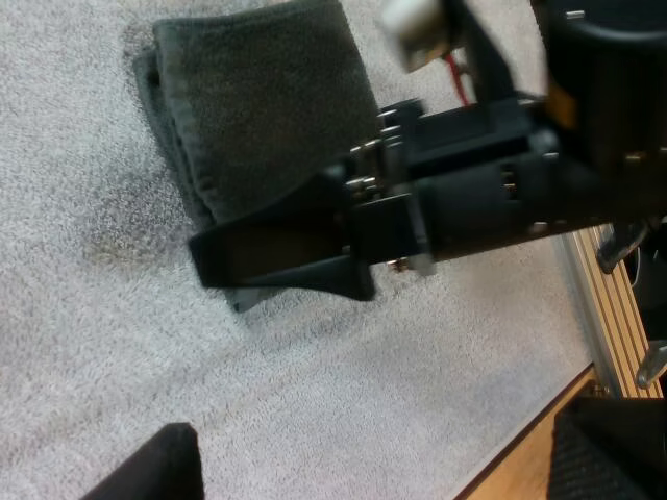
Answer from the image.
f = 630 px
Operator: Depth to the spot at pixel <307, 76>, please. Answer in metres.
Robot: 0.371
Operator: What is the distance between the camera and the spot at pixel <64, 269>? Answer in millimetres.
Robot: 284
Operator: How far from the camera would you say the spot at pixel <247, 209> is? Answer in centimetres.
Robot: 33.4
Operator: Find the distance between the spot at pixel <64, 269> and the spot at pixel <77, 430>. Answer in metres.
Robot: 0.071
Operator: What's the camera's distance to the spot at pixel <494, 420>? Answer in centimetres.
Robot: 48.5
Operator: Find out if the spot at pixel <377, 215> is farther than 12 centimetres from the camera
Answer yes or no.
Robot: yes
